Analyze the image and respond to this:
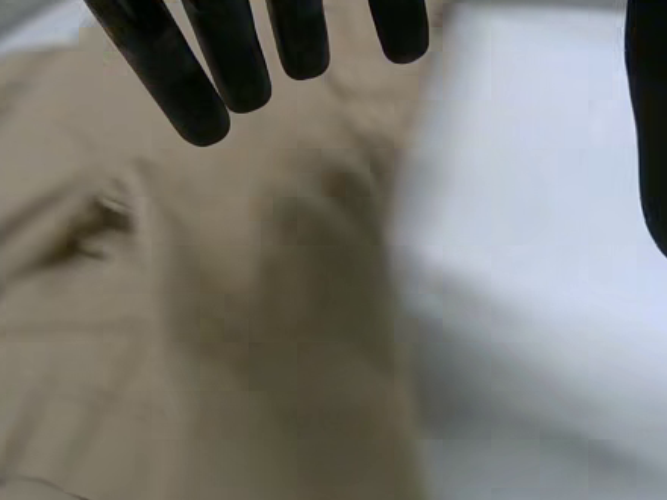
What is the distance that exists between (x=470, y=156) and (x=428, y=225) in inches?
1.85

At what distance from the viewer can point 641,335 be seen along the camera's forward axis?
222 mm

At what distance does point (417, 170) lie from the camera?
12.20 inches

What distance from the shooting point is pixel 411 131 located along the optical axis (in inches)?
12.91

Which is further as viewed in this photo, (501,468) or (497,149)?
(497,149)

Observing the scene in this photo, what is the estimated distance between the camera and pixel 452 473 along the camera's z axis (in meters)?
0.215

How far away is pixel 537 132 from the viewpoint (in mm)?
298

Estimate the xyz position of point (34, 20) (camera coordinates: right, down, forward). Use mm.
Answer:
(-353, -273, 731)

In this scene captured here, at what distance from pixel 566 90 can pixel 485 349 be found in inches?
6.18

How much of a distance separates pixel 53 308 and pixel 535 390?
9.72 inches

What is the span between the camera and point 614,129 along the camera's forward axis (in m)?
0.282

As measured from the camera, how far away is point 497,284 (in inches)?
10.04

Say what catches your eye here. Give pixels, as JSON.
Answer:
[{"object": "khaki cloth", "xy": [138, 343]}]

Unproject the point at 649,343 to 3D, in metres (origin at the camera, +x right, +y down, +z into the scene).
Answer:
(0.122, 0.036, 0.219)

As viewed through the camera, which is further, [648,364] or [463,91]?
[463,91]

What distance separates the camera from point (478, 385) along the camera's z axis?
23.2cm

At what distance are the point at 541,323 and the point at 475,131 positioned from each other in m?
0.121
